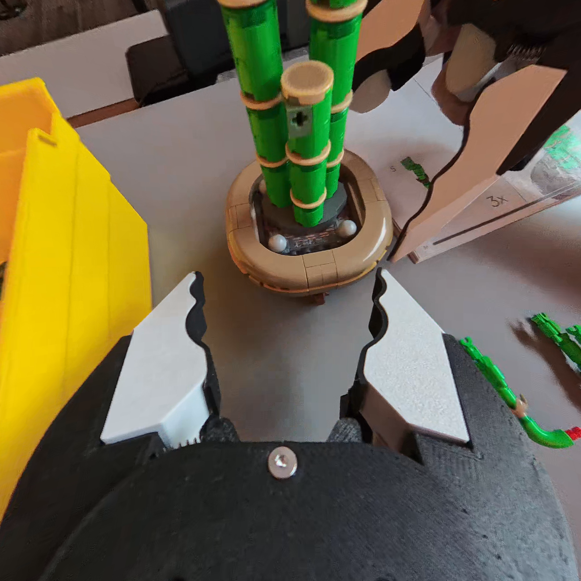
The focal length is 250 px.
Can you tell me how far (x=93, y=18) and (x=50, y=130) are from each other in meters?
2.625

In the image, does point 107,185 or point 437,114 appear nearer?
point 107,185

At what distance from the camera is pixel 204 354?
0.079 metres

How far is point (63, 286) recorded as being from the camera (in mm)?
104

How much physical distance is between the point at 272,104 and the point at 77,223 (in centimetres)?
11.0

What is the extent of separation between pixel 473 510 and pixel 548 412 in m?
0.155

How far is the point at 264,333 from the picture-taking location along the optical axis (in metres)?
0.174

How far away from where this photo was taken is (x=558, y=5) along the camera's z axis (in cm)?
9.5

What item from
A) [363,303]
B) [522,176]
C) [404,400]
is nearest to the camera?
[404,400]

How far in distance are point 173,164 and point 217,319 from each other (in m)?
0.160

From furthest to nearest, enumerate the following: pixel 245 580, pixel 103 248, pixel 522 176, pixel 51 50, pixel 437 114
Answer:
pixel 51 50
pixel 437 114
pixel 522 176
pixel 103 248
pixel 245 580

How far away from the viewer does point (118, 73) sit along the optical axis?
28.4cm

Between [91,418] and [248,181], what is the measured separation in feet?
0.445

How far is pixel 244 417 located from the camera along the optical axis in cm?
15.7

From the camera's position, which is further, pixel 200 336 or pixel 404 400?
pixel 200 336

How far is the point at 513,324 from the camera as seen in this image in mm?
163

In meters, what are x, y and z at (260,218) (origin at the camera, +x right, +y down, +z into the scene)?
(-0.018, -0.044, 0.149)

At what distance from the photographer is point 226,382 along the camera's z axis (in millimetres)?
165

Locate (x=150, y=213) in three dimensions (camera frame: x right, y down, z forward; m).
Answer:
(-0.123, -0.067, 0.215)

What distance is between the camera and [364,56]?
0.138m

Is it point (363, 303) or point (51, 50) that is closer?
point (363, 303)

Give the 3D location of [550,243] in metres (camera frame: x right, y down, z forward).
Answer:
(0.187, -0.034, 0.178)

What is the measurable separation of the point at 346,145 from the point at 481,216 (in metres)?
0.126
